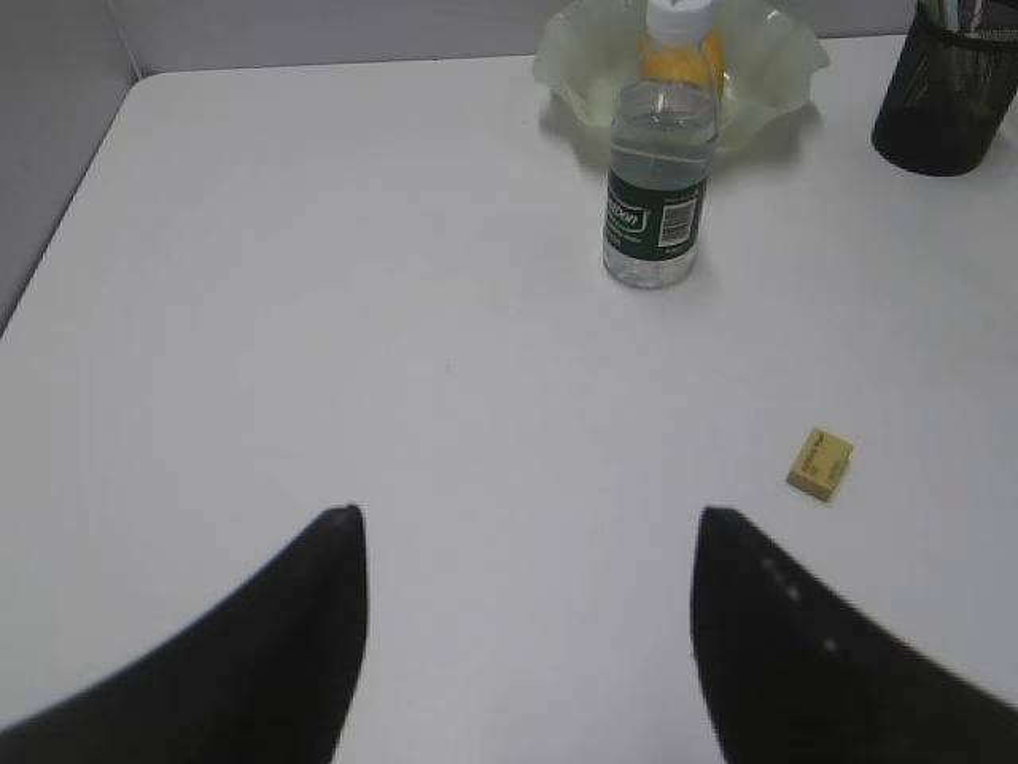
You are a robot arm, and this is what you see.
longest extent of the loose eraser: 0.034 m.
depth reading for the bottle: 0.440 m.
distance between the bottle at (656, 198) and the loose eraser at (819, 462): 0.166 m.
